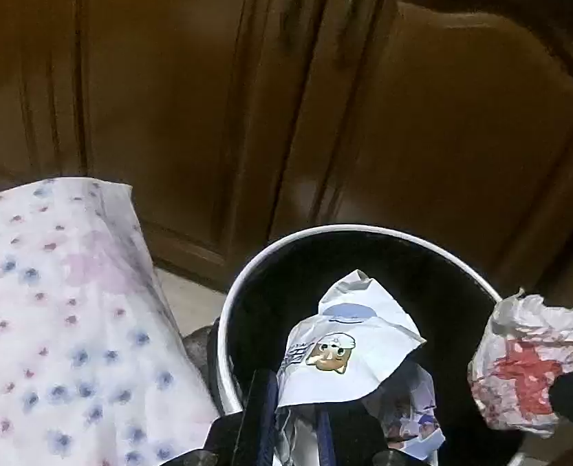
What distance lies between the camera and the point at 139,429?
0.186 metres

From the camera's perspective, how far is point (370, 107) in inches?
21.27

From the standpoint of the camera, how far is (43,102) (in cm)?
68.2

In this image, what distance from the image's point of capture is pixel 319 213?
0.668 meters

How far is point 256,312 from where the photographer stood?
0.842 ft

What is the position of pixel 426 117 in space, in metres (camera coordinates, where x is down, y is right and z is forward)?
(-0.154, 0.180, 0.523)

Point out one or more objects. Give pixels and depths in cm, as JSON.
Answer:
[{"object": "round black bin", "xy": [283, 250], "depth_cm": 27.1}, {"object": "crumpled white-and-red paper", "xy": [531, 364], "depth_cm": 16.0}, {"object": "floral tablecloth", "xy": [2, 338], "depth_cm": 20.2}, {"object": "white wrapper", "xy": [350, 351], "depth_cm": 11.9}]

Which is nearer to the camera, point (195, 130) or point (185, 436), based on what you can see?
point (185, 436)

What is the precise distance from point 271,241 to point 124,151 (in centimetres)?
30.4

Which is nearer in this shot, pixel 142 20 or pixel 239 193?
pixel 142 20

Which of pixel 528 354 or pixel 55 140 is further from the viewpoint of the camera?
pixel 55 140

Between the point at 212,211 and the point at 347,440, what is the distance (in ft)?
2.163

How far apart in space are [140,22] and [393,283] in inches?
20.03

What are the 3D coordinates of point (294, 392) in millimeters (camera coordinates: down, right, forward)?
(43, 2, 110)

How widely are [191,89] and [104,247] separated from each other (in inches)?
15.28

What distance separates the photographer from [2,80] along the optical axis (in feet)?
2.219

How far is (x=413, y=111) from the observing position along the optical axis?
52.4cm

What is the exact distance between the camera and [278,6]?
0.485 m
